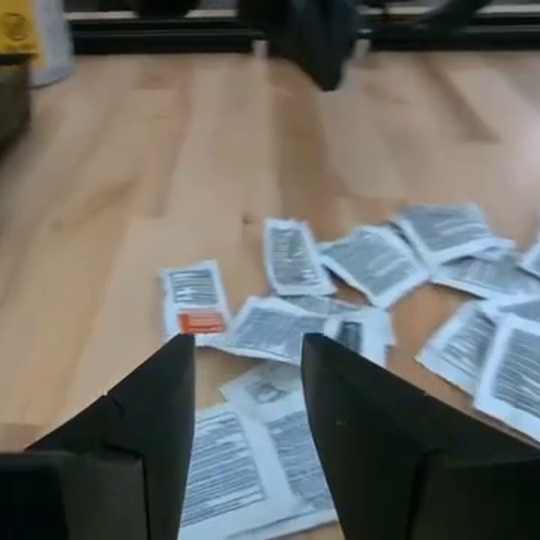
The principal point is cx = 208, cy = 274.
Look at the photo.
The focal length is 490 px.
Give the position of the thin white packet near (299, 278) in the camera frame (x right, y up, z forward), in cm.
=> [4.8, -0.2, 25.3]
